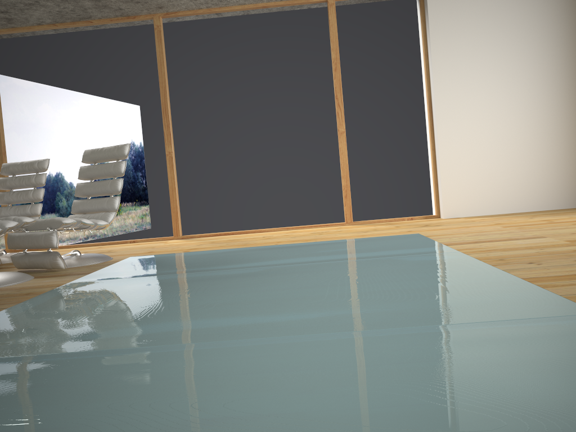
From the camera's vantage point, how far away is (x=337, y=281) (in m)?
2.44

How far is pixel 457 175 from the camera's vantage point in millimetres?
5191

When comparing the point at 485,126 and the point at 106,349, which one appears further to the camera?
the point at 485,126

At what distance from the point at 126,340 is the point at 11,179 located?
13.3 ft

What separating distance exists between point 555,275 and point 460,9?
3805mm

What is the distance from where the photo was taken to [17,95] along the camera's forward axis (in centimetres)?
548

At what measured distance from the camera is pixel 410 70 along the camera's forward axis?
5317 mm

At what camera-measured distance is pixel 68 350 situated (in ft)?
5.50

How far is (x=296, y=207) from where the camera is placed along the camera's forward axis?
5.41 meters

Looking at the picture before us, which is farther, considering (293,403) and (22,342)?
(22,342)

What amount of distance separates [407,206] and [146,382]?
4398 mm

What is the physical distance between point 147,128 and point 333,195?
7.05 feet

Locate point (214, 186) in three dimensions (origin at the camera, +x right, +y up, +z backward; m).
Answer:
(-0.80, 0.16, -5.44)

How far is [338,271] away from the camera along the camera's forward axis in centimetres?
269

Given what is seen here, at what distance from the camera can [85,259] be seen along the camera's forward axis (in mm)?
3952

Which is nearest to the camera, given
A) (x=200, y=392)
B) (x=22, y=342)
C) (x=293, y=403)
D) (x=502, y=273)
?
(x=293, y=403)

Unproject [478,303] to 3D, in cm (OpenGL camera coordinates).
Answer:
(70, -37, -182)

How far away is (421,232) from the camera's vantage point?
13.7 ft

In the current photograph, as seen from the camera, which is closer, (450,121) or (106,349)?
(106,349)

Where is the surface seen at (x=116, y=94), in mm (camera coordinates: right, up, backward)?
(-1868, 1165, -5438)

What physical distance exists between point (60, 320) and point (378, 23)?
444 cm

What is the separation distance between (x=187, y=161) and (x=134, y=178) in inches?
24.2

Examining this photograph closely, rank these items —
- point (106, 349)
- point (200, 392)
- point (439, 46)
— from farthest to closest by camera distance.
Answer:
1. point (439, 46)
2. point (106, 349)
3. point (200, 392)
